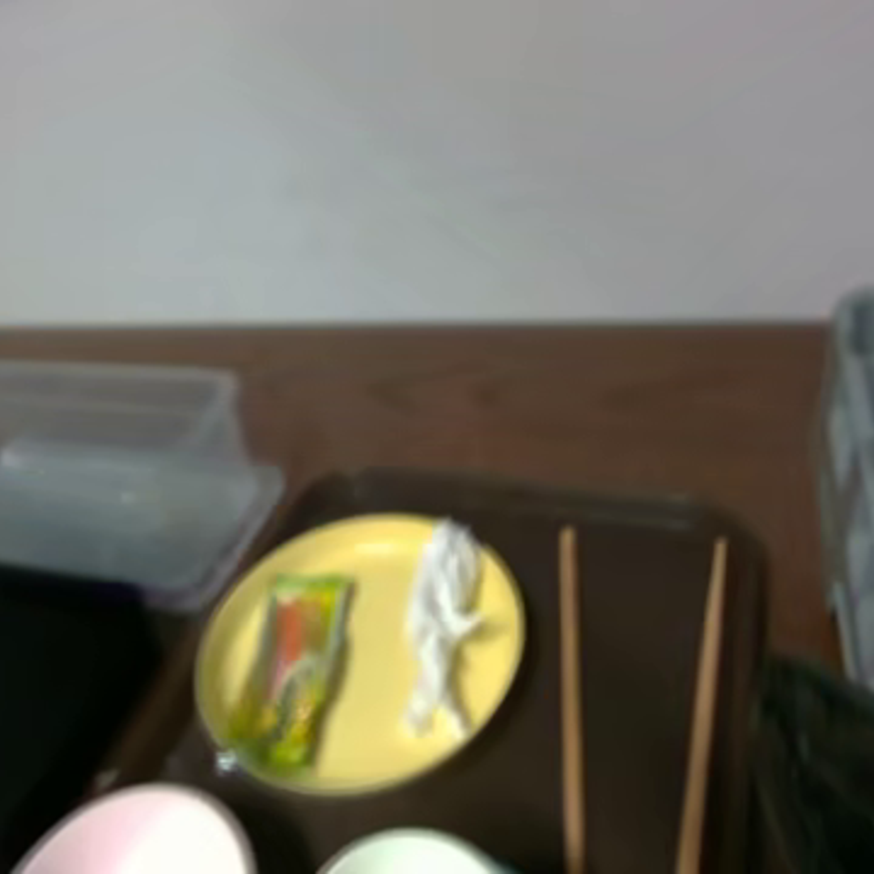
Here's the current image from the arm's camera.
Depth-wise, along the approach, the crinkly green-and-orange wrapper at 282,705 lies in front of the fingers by 25.3 centimeters.
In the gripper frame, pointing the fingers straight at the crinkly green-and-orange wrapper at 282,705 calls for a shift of 3.6 centimeters to the left and 23.8 centimeters down.
